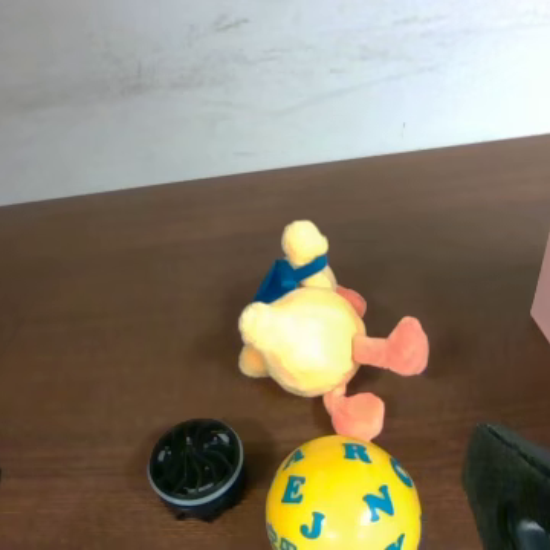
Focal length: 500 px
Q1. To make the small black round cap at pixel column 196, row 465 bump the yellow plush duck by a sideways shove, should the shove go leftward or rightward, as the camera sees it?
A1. rightward

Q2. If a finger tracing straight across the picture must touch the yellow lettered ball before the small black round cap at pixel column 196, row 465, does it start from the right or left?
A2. right

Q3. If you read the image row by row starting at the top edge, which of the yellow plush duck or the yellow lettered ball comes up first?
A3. the yellow plush duck

